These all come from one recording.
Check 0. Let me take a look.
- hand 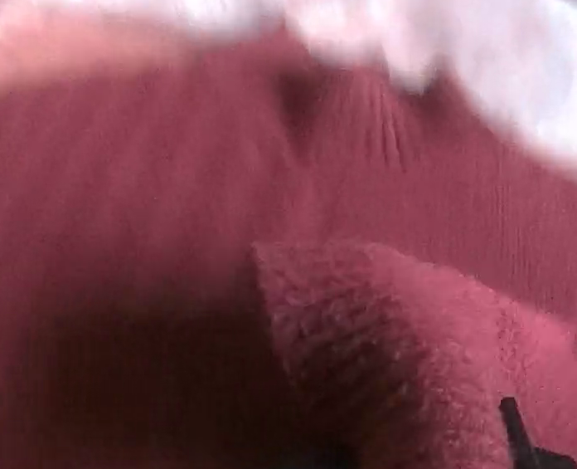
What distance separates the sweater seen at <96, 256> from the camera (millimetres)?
192
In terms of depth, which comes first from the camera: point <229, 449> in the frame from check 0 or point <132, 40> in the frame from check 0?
point <229, 449> in the frame from check 0
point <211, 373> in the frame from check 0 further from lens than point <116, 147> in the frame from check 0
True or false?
False.
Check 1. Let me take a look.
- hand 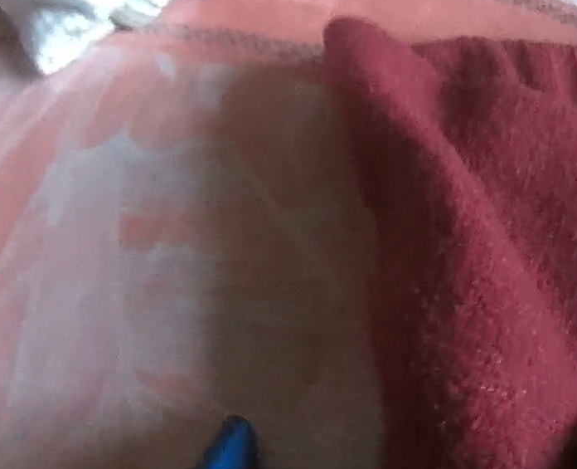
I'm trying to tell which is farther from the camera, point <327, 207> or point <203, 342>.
point <327, 207>
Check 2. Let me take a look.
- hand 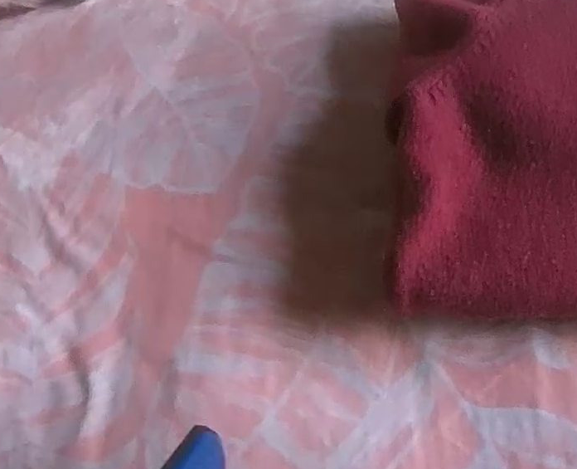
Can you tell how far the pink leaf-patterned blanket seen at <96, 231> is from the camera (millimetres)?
310
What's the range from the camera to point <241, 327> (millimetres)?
251
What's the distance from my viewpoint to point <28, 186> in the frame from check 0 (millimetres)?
211
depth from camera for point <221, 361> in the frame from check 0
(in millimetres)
171
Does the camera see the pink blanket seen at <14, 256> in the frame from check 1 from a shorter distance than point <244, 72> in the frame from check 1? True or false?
True.
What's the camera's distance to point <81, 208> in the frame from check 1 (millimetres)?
176
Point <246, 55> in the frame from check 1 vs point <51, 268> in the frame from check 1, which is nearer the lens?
point <51, 268> in the frame from check 1
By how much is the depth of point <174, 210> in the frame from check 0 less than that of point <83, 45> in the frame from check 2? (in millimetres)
261
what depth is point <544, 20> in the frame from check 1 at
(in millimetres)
230
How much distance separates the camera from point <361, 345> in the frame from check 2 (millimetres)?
233
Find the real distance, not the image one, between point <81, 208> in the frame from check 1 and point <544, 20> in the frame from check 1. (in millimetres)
237
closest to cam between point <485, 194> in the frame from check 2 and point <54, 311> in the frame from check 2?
point <485, 194> in the frame from check 2
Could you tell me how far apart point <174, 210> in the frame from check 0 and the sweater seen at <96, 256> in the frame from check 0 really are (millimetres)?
38
